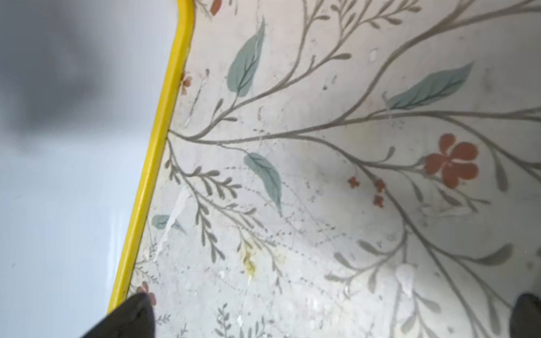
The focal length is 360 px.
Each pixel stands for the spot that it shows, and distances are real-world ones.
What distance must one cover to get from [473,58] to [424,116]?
0.02m

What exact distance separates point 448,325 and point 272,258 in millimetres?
69

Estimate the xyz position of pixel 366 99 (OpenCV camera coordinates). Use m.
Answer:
(0.034, -0.023, 0.122)

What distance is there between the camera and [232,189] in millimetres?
164

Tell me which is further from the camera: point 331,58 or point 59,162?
point 59,162

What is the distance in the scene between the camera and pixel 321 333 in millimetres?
142

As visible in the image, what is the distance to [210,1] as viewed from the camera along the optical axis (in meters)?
0.16

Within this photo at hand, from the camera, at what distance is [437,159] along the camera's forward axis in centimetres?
10.9

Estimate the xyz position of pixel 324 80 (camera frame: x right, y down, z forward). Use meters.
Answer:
(0.020, -0.031, 0.131)

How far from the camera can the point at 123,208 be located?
0.21 metres

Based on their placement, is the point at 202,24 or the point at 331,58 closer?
the point at 331,58

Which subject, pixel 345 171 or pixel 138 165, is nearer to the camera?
pixel 345 171

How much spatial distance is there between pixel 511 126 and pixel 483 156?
1.1 cm

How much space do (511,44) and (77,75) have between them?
231mm

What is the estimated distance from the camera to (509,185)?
97 millimetres

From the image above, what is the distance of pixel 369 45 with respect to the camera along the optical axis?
119mm

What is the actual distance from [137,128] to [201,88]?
0.05 metres

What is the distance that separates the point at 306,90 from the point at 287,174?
32 mm

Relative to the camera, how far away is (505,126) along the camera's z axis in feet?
0.31

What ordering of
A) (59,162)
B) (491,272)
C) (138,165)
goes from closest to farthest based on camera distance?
(491,272) → (138,165) → (59,162)

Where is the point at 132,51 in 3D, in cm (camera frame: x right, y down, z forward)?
(-7.0, -5.8, 19.8)

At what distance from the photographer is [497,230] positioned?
3.95 inches

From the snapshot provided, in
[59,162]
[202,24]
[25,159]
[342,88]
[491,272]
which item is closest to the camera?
[491,272]
